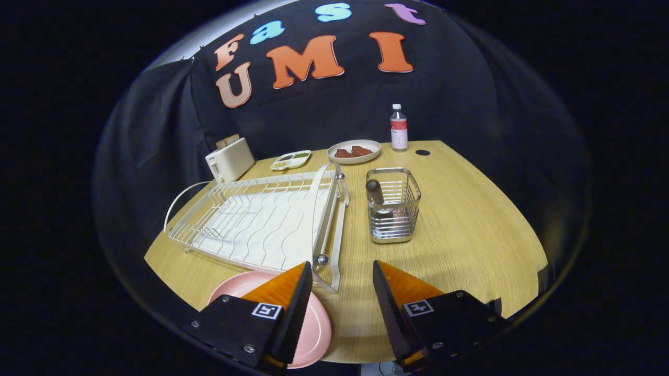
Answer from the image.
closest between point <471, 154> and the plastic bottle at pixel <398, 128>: the plastic bottle at pixel <398, 128>
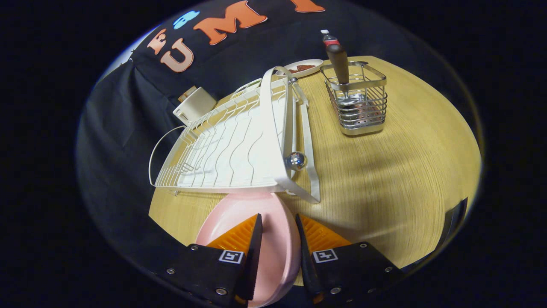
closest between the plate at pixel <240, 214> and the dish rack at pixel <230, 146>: the plate
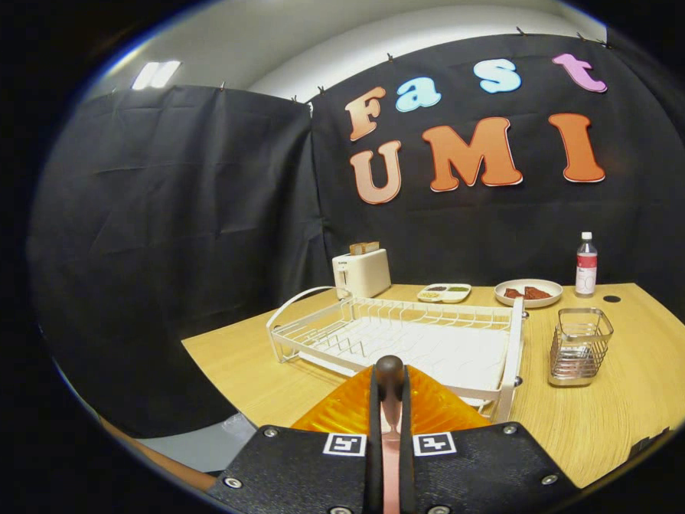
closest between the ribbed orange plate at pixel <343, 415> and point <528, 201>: the ribbed orange plate at pixel <343, 415>
